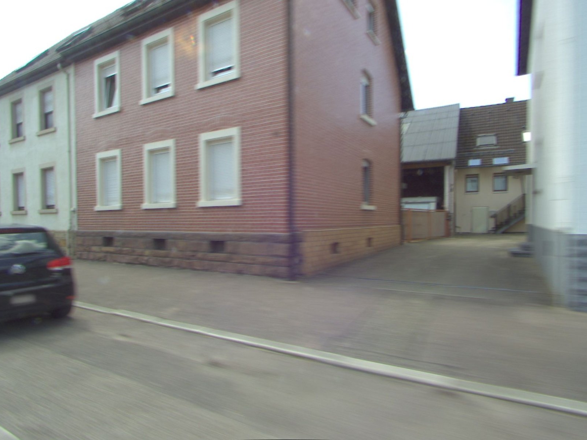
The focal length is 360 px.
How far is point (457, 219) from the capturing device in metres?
26.5

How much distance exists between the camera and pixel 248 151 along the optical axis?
8.65 metres

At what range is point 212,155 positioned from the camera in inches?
373

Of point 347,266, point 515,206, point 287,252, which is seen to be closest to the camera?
point 287,252

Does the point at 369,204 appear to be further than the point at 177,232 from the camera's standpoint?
Yes

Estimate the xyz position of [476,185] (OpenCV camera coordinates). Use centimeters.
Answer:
(1316, -239, 2629)

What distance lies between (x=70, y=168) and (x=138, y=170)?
12.5 feet

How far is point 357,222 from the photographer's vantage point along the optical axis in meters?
11.9

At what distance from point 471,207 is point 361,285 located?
21.8 meters

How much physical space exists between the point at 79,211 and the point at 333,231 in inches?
358

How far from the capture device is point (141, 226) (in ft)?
35.4

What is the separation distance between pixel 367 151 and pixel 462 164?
1569 cm

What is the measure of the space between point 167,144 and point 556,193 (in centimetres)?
931

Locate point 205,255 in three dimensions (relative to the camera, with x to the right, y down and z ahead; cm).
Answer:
(-230, 90, 933)

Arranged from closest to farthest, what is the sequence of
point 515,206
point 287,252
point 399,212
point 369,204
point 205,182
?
point 287,252 → point 205,182 → point 369,204 → point 399,212 → point 515,206

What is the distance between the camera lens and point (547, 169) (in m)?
8.51

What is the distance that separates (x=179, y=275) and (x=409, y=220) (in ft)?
40.4

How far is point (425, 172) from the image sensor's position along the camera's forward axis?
24712 mm

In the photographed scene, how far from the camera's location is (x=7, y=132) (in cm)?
1563

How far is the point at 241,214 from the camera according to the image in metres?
8.77

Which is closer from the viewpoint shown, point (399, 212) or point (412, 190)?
point (399, 212)

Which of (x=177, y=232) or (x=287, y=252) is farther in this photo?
(x=177, y=232)

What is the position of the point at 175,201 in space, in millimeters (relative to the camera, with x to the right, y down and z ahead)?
(-3318, -495, 10011)
